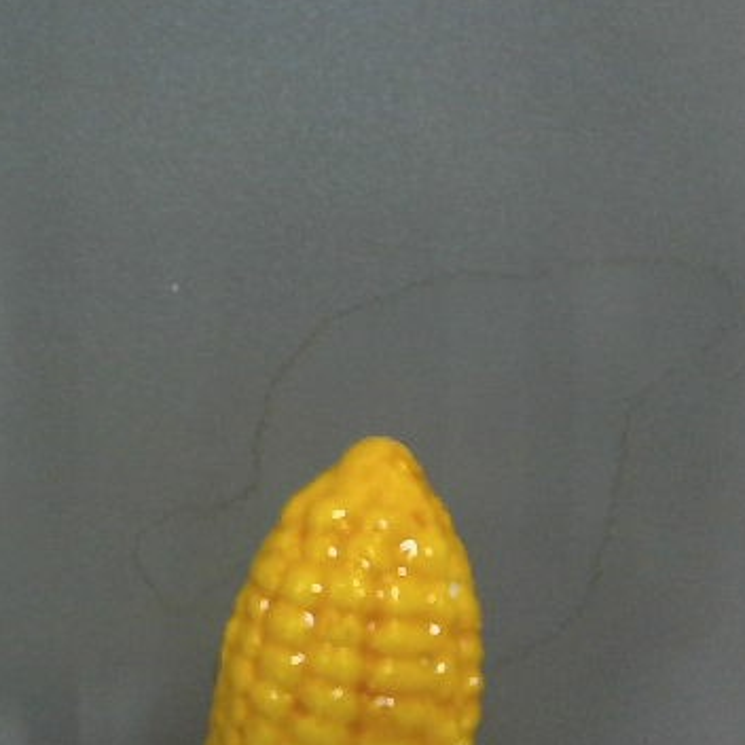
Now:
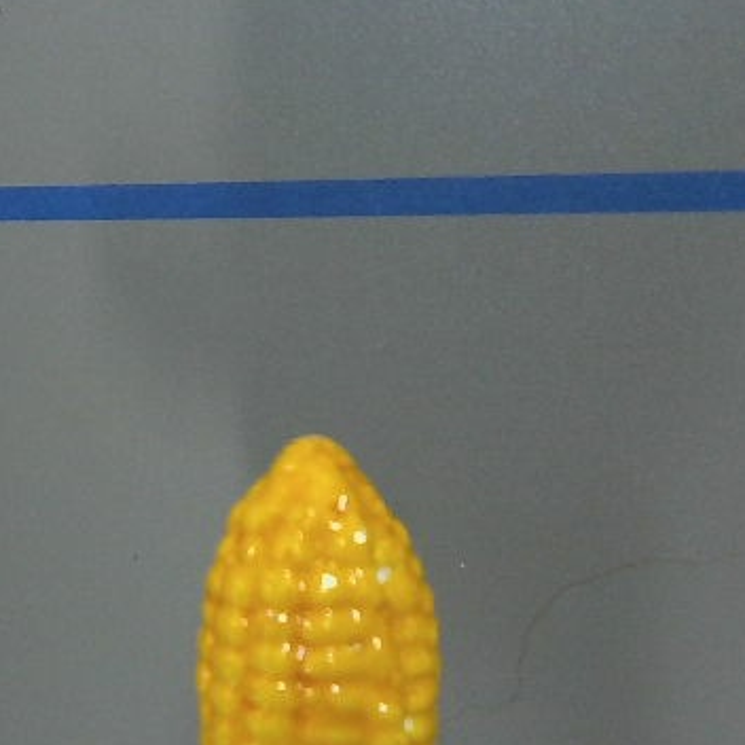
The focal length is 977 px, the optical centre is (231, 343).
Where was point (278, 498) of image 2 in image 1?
moved
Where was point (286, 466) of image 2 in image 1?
moved
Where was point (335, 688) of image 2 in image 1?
moved
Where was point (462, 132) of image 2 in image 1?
out of view
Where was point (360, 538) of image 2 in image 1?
moved
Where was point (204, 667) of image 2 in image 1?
moved
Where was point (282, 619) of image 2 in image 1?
moved
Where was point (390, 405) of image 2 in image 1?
[70, 35]
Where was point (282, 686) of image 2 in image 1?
moved
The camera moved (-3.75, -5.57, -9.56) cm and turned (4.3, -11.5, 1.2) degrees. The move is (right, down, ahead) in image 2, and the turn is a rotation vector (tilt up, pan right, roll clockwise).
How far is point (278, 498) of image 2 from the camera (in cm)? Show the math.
In image 1: it moved, so can't triangulate
Estimated depth ≈ 14.8 cm
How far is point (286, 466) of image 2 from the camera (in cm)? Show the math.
In image 1: it moved, so can't triangulate
Estimated depth ≈ 15.1 cm
